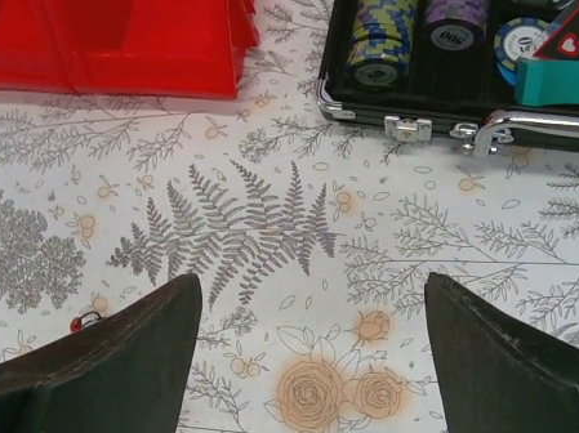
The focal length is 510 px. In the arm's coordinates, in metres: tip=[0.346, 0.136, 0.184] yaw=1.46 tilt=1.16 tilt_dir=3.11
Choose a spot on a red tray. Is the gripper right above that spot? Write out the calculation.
Red tray: pixel (107, 0)
Where the gripper would land: (362, 330)
Error right in the picture ≈ -0.175 m
Error up in the picture ≈ 0.231 m
Picture right, in the arm's axes = (cos(yaw), sin(yaw)) = (cos(1.46), sin(1.46)) = (0.111, 0.994)
Picture up, in the arm's axes = (-sin(yaw), cos(yaw)) = (-0.994, 0.111)
Move = error right × picture right + error up × picture up = -0.175 × (0.111, 0.994) + 0.231 × (-0.994, 0.111) = (-0.249, -0.148) m
Goal = tip + move = (0.346, 0.136) + (-0.249, -0.148) = (0.097, -0.012) m
Length of the move = √((-0.249)² + (-0.148)²) = 0.290 m
Lined up (within 0.02 m)? 0.290 ≥ 0.02, so no
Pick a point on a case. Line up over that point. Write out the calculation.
Case: pixel (454, 94)
Where the gripper would land: (362, 330)
Error right in the picture ≈ 0.063 m
Error up in the picture ≈ 0.141 m
Picture right, in the arm's axes = (cos(yaw), sin(yaw)) = (cos(1.46), sin(1.46)) = (0.111, 0.994)
Picture up, in the arm's axes = (-sin(yaw), cos(yaw)) = (-0.994, 0.111)
Move = error right × picture right + error up × picture up = 0.063 × (0.111, 0.994) + 0.141 × (-0.994, 0.111) = (-0.133, 0.078) m
Goal = tip + move = (0.346, 0.136) + (-0.133, 0.078) = (0.213, 0.214) m
Length of the move = √((-0.133)² + 0.078²) = 0.154 m
Lined up before the move (within 0.02 m)? 0.154 ≥ 0.02, so no
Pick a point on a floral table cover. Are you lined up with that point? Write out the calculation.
Floral table cover: pixel (53, 206)
Where the gripper would land: (362, 330)
Error right in the picture ≈ -0.220 m
Error up in the picture ≈ 0.088 m
Picture right, in the arm's axes = (cos(yaw), sin(yaw)) = (cos(1.46), sin(1.46)) = (0.111, 0.994)
Picture up, in the arm's axes = (-sin(yaw), cos(yaw)) = (-0.994, 0.111)
Move = error right × picture right + error up × picture up = -0.220 × (0.111, 0.994) + 0.088 × (-0.994, 0.111) = (-0.112, -0.209) m
Goal = tip + move = (0.346, 0.136) + (-0.112, -0.209) = (0.234, -0.073) m
Length of the move = √((-0.112)² + (-0.209)²) = 0.237 m
Lined up (within 0.02 m)? 0.237 ≥ 0.02, so no
